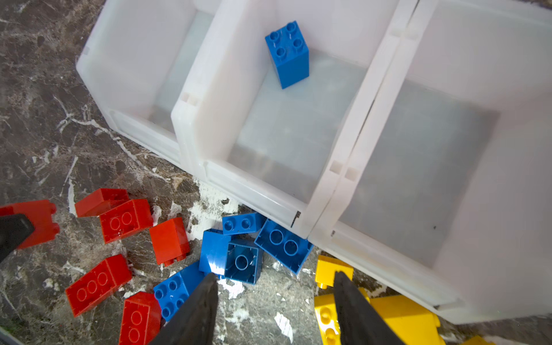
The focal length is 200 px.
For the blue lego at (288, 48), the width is 0.03 metres.
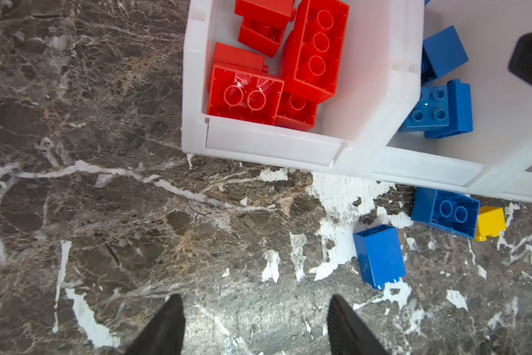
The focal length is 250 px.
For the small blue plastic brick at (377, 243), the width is 0.03 metres.
